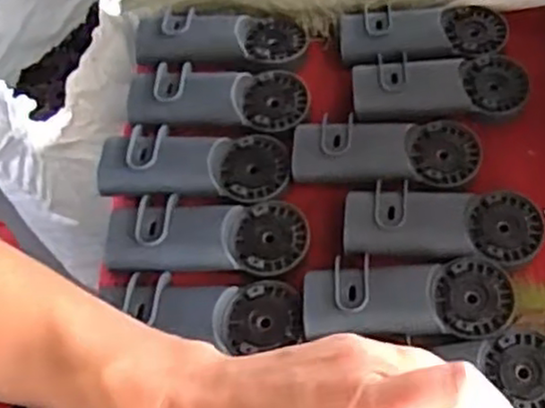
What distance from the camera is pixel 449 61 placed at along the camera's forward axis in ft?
2.03

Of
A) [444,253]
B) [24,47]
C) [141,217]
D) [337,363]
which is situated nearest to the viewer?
[337,363]

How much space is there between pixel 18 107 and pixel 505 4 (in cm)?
47.9

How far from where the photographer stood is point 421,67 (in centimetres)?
61.8

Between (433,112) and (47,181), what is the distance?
16.22 inches

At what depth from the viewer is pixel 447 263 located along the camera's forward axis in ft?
1.78

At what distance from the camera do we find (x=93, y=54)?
76.3 cm

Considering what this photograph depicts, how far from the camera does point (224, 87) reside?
63.7cm

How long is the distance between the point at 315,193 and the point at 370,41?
0.16 metres

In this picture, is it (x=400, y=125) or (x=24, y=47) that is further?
(x=24, y=47)

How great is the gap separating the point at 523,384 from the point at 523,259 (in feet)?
0.32

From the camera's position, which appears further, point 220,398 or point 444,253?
point 444,253

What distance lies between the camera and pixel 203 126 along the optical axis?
638mm

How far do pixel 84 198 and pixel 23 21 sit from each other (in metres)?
0.32

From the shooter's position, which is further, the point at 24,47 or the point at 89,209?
the point at 24,47

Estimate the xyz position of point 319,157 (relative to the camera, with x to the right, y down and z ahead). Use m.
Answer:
(0.042, -0.040, 0.597)

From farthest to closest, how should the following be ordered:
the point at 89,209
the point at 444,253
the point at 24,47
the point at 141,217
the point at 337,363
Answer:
the point at 24,47
the point at 89,209
the point at 141,217
the point at 444,253
the point at 337,363

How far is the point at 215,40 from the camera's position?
665 mm

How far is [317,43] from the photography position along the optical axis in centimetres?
69.8

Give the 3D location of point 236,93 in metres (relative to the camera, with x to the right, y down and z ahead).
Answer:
(-0.031, -0.101, 0.638)

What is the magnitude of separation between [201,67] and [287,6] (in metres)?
0.11

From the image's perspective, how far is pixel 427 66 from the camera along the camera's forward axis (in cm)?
61.8

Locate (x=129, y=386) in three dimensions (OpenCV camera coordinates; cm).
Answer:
(-5.3, 7.0, 28.8)
